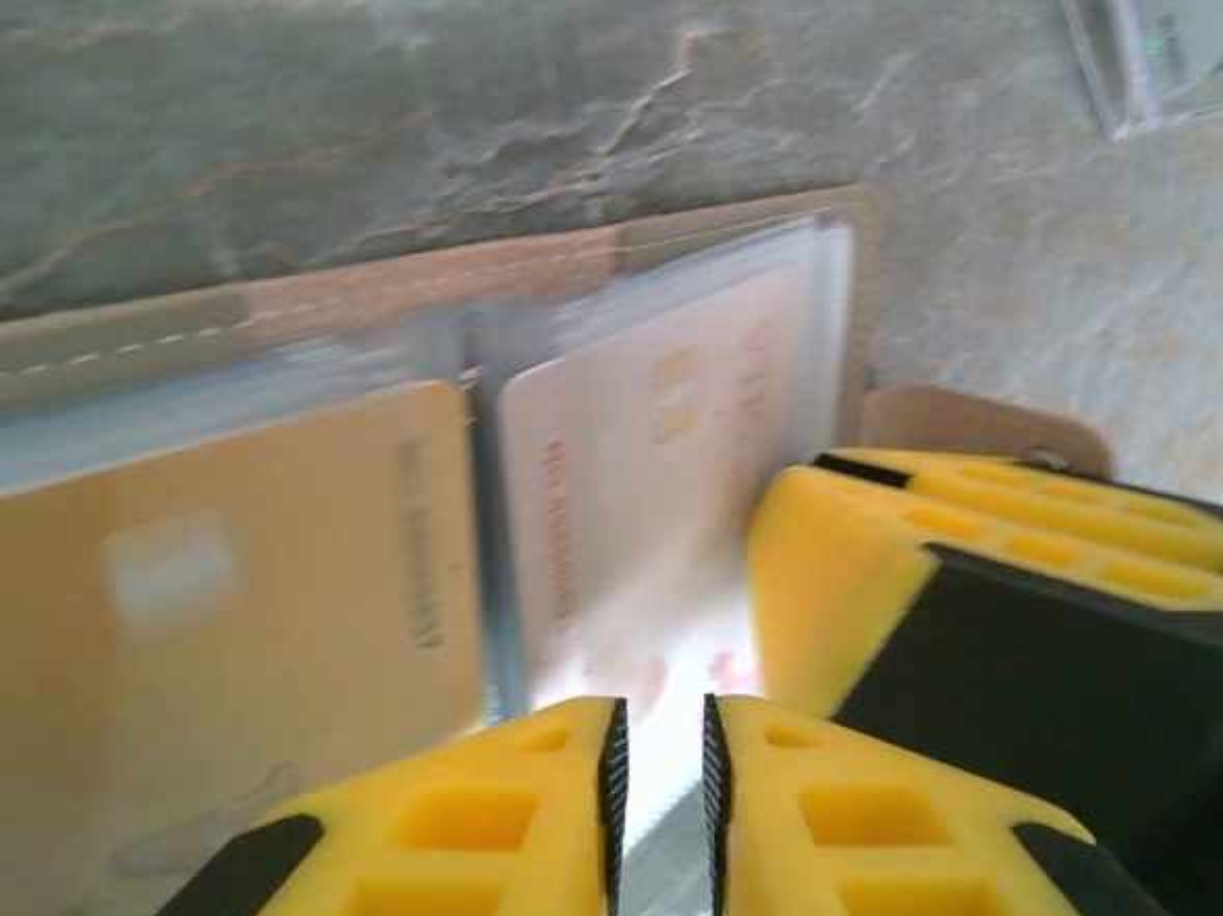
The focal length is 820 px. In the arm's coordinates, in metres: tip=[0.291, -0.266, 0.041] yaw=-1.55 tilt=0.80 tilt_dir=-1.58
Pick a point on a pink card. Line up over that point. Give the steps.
Pink card: pixel (644, 491)
Spot straight below the gripper: (569, 660)
Error right in the picture ≈ 0.016 m
Error up in the picture ≈ 0.018 m
Picture right, in the arm's axes = (cos(yaw), sin(yaw)) = (cos(-1.55), sin(-1.55)) = (0.021, -1.000)
Picture up, in the arm's axes = (-sin(yaw), cos(yaw)) = (1.000, 0.021)
Move = error right × picture right + error up × picture up = 0.016 × (0.021, -1.000) + 0.018 × (1.000, 0.021) = (0.018, -0.016) m
Target = tip + move = (0.291, -0.266) + (0.018, -0.016) = (0.309, -0.282) m
Length of the move = √(0.018² + (-0.016)²) = 0.024 m
Already lined up (within 0.02 m)? 0.024 ≥ 0.02, so no
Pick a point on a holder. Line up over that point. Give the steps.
Holder: pixel (416, 300)
Spot straight below the gripper: (569, 660)
Error right in the picture ≈ -0.007 m
Error up in the picture ≈ 0.048 m
Picture right, in the arm's axes = (cos(yaw), sin(yaw)) = (cos(-1.55), sin(-1.55)) = (0.021, -1.000)
Picture up, in the arm's axes = (-sin(yaw), cos(yaw)) = (1.000, 0.021)
Move = error right × picture right + error up × picture up = -0.007 × (0.021, -1.000) + 0.048 × (1.000, 0.021) = (0.048, 0.008) m
Target = tip + move = (0.291, -0.266) + (0.048, 0.008) = (0.339, -0.258) m
Length of the move = √(0.048² + 0.008²) = 0.049 m
Already lined up (within 0.02 m)? 0.049 ≥ 0.02, so no
